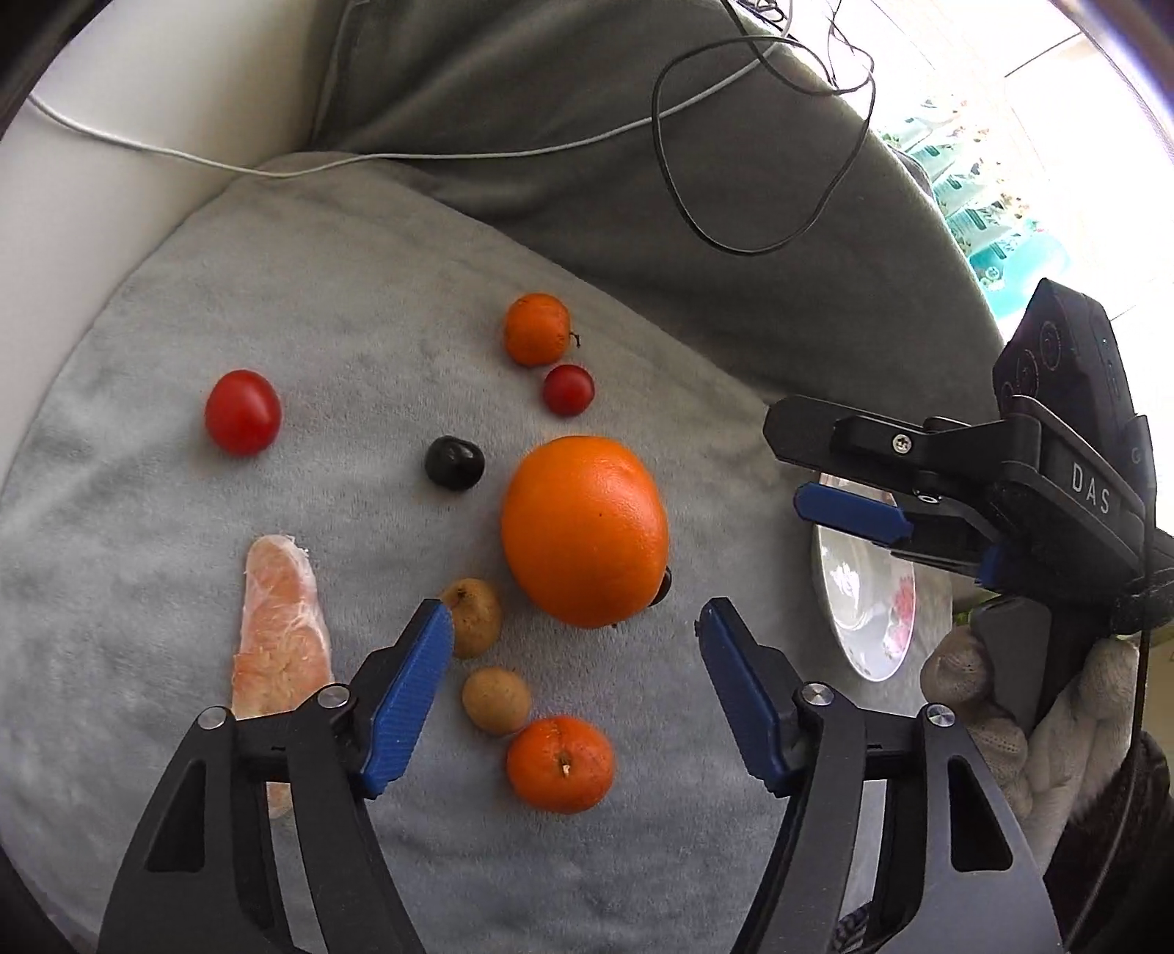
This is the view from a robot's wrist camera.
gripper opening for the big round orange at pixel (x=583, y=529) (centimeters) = 6.1
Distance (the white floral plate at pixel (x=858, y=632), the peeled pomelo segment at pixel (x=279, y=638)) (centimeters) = 35.4
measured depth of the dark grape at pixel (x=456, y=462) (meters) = 0.169
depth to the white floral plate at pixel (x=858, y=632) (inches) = 11.1
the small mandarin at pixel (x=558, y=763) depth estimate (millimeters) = 138
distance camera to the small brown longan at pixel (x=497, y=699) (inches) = 5.8
